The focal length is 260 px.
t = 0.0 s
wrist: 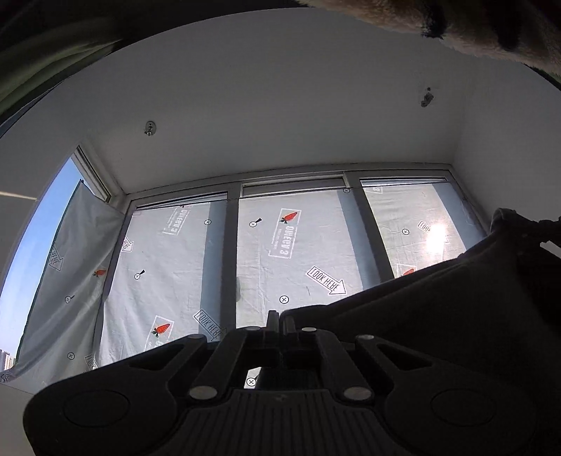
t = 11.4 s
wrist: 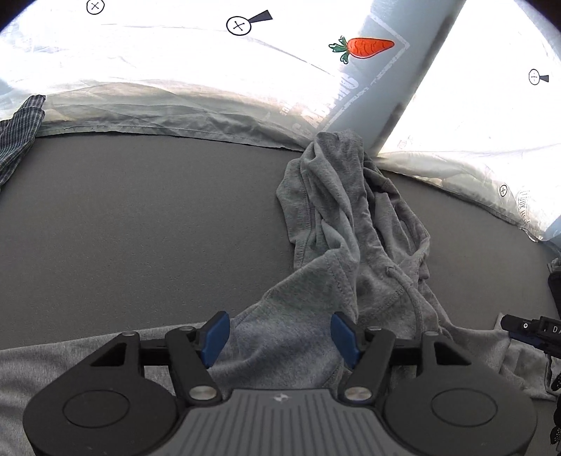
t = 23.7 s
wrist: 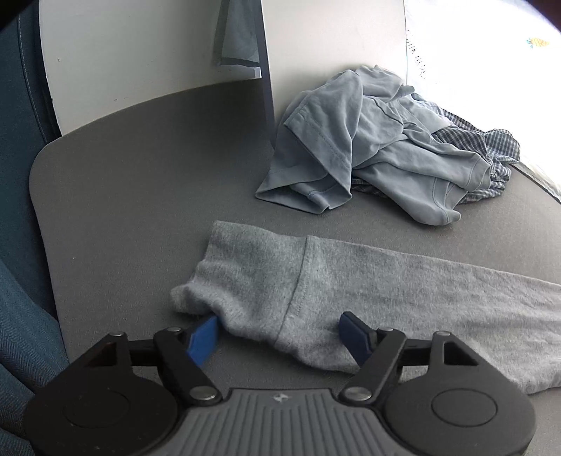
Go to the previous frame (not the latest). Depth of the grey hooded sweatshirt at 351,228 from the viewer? It's roughly 20.3cm from the lens.
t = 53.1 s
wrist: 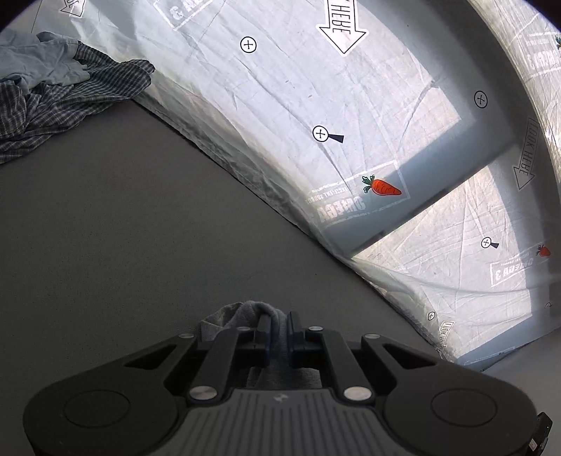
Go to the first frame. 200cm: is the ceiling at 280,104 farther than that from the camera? No.
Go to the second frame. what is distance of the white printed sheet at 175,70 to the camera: Roughly 25.3cm from the viewpoint.
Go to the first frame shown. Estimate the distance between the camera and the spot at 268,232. Roughly 108.7cm from the viewpoint.
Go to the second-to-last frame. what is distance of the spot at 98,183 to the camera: It's 23.1cm away.
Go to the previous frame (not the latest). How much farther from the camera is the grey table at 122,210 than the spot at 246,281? Estimated 5.4cm.
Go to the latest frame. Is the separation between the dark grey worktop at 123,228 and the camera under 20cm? No.
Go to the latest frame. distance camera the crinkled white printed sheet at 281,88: Somewhere near 34.6cm.
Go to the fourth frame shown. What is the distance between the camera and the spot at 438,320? Close to 65.5cm.
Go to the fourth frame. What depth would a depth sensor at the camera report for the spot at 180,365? Depth: 7.4cm.
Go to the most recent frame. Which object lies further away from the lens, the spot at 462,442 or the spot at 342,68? The more distant is the spot at 342,68.
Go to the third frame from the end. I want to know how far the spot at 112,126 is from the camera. That's 27.4cm.
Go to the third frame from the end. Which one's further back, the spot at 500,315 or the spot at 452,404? The spot at 500,315, by depth.
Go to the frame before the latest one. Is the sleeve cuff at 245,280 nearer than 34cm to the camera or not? Yes.
